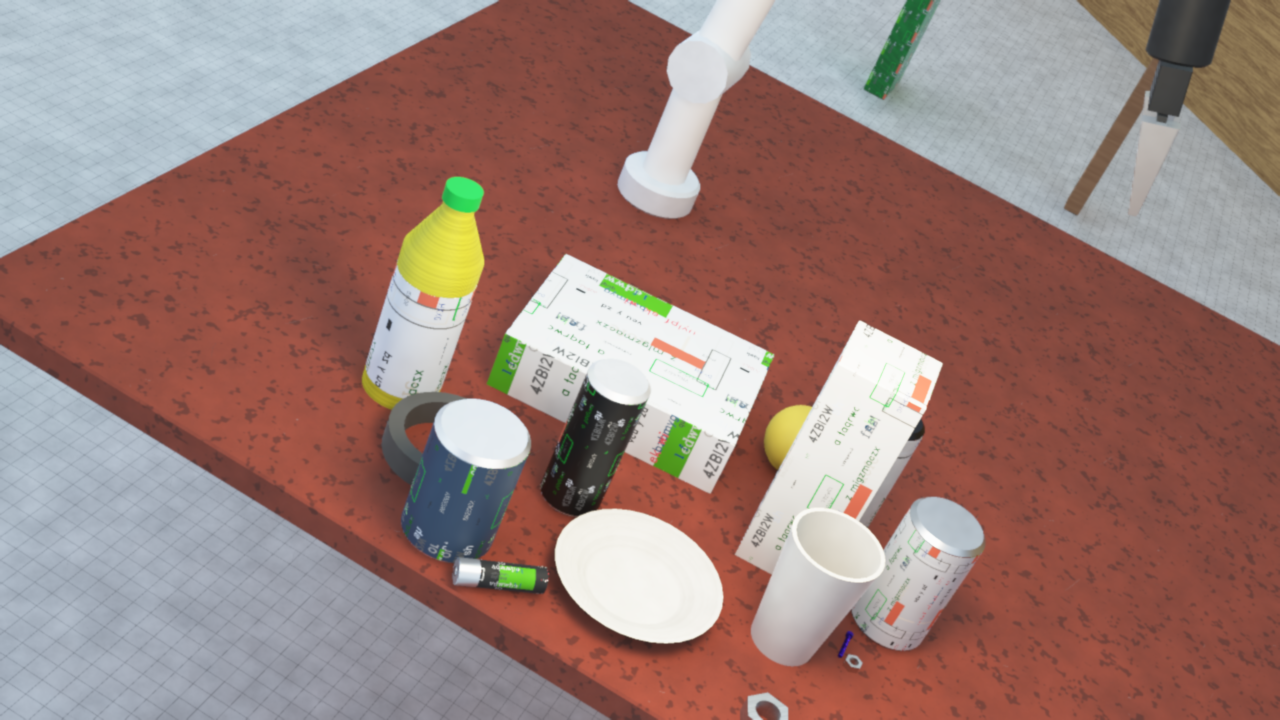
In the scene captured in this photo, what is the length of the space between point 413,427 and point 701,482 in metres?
0.256

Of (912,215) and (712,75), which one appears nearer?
(712,75)

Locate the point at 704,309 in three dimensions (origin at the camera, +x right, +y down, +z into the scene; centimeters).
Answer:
(6.7, -5.2, 154.4)

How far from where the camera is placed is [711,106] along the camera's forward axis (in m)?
1.599

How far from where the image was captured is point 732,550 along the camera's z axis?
1.265 m

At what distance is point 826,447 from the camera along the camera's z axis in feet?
3.869

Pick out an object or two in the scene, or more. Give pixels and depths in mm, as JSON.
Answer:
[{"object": "can", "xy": [919, 573], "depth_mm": 1184}]

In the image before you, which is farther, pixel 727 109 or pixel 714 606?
pixel 727 109

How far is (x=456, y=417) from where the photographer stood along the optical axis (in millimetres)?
1103

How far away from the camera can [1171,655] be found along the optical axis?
136.1 centimetres

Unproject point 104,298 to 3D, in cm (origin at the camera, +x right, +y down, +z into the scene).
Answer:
(-44.5, -5.1, 124.0)

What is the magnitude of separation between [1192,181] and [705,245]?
289.7 centimetres

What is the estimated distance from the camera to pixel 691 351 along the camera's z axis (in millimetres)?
1367

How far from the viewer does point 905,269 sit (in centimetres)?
176.3

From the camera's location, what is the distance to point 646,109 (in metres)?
1.857

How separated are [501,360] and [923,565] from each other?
0.402 metres

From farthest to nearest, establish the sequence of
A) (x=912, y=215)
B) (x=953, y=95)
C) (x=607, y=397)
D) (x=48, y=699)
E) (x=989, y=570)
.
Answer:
1. (x=953, y=95)
2. (x=912, y=215)
3. (x=48, y=699)
4. (x=989, y=570)
5. (x=607, y=397)

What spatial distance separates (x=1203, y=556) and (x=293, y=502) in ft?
2.996
